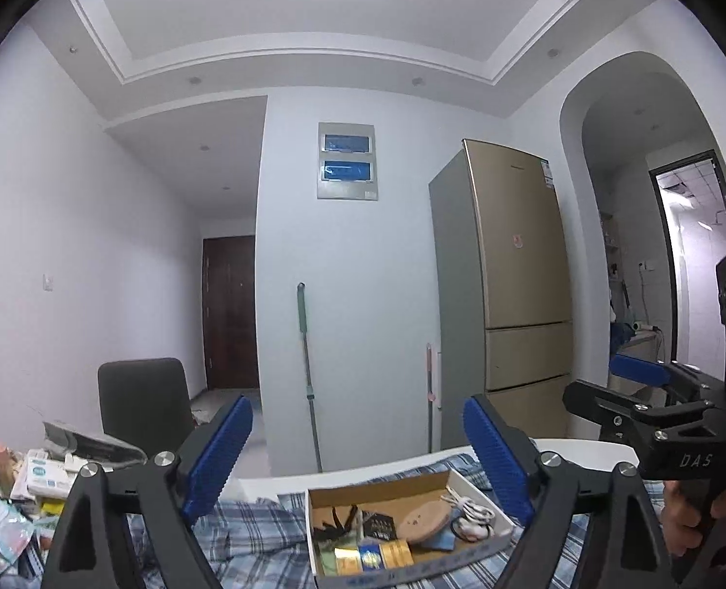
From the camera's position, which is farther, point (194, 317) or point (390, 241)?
point (194, 317)

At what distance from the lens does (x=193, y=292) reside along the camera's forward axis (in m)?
3.47

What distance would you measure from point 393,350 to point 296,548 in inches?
49.55

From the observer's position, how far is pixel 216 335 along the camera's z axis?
374.3cm

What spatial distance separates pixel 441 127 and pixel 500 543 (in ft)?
6.67

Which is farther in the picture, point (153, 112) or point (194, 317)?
point (194, 317)

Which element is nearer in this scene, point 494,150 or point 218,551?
point 218,551

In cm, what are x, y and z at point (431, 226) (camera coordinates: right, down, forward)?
(37.5, -38.0, 160.4)

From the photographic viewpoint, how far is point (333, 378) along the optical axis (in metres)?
1.44

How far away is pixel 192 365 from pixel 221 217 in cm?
207.4

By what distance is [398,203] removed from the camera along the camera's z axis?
158.1 cm

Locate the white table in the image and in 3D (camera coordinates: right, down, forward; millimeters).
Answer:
[588,449], at (484, 318, 438)

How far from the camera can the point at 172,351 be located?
2722 mm

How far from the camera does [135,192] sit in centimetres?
193.3

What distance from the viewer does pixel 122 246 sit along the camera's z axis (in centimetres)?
179.9

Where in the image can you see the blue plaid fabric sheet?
(256, 566)

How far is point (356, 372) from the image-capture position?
1465 mm

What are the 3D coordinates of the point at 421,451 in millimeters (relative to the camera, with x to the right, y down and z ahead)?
(333, 873, 1486)

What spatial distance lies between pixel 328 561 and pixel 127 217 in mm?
2641
